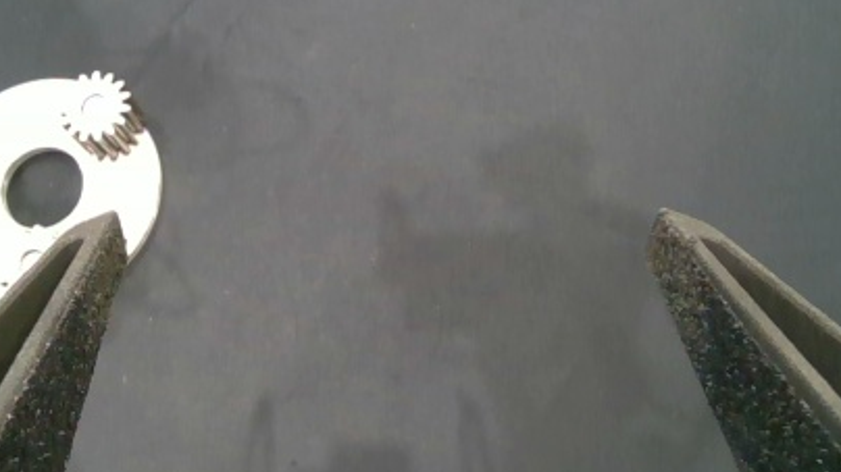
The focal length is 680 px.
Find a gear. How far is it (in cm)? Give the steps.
Position in the image: (103, 119)
Endpoints: (79, 142), (126, 89)
Span in pixels = √((126 − 79)² + (142 − 89)²) = 71 px
Actual span ≈ 4.1 cm
Depth = focal length × actual span / span in pixels = 680 × 4.1 / 71 = 39.3 cm
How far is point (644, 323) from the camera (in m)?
0.360
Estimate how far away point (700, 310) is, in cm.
10.7
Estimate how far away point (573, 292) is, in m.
0.366
